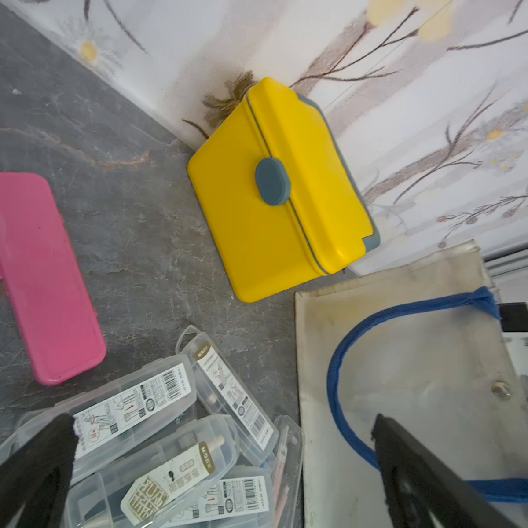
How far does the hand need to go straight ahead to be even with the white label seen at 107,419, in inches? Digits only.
2.6
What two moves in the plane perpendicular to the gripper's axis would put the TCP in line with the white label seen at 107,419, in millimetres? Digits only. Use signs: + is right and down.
(-77, 86)
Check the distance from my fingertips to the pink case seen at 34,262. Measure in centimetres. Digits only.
19.5
